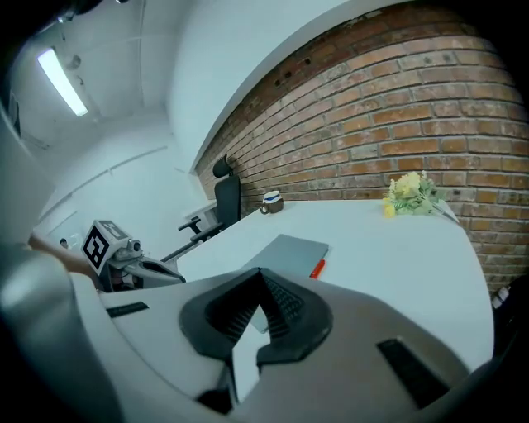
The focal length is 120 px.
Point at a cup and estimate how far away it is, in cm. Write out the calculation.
Position in the image: (273, 201)
Edge pixels: (271, 192), (271, 212)
Apparent span = 212 - 192 = 20 px
True span ≈ 9.4 cm
Distance = focal length × true span / apparent span = 120 × 9.4 / 20 = 56.4 cm
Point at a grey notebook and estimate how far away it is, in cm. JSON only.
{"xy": [289, 254], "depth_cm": 27.3}
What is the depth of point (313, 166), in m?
0.591
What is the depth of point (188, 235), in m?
2.404
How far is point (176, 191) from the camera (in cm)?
223.0
